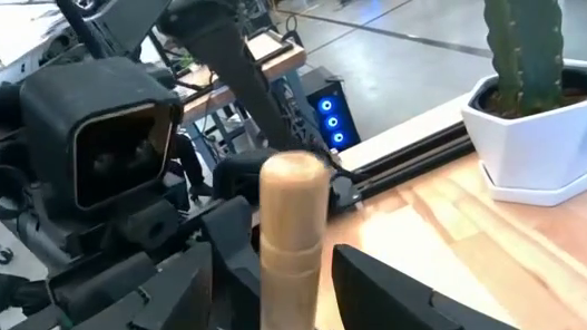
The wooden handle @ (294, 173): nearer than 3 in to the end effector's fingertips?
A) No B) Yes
B
